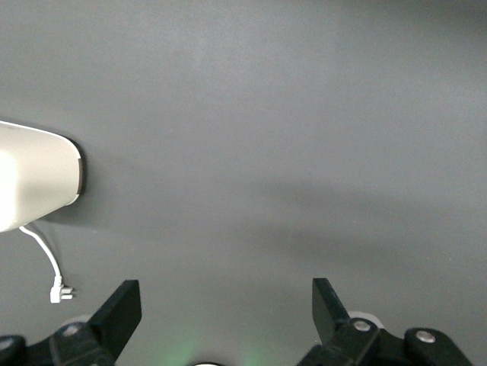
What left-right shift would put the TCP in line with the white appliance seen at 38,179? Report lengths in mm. 302 mm to the left
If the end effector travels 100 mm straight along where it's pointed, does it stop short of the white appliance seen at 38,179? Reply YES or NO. YES
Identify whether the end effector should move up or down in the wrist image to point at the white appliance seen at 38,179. up
